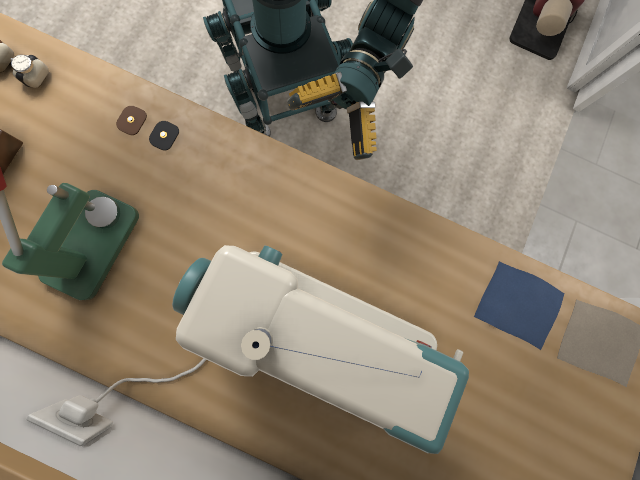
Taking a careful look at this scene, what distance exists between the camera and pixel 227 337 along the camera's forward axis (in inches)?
17.82

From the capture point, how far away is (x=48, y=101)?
786 mm

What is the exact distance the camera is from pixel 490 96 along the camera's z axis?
179.7 centimetres

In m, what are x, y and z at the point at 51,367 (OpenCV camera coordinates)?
(-0.486, 0.231, 0.688)

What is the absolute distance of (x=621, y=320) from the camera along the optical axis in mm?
778

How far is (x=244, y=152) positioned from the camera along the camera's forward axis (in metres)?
0.792

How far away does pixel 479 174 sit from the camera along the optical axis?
1.732m

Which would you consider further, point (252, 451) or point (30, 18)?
point (30, 18)

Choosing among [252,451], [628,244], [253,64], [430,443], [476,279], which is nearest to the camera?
[430,443]

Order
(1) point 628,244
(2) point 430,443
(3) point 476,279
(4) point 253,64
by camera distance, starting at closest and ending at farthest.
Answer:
(2) point 430,443
(3) point 476,279
(4) point 253,64
(1) point 628,244

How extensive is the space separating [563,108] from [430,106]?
644 mm

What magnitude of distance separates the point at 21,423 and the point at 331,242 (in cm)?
55.0

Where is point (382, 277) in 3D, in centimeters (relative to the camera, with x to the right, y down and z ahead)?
(12.6, 7.6, 76.6)

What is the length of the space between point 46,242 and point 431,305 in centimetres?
68.6

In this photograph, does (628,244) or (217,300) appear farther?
(628,244)

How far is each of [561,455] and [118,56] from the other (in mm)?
2109

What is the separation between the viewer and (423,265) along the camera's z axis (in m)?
0.775

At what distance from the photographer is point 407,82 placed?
178.5 cm

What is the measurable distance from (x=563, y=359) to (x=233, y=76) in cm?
121.9

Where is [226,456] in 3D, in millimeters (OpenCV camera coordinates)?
(-163, 378, 663)

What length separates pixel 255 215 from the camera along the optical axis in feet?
2.533

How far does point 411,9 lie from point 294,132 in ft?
3.953

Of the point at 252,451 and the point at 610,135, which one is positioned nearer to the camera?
the point at 252,451
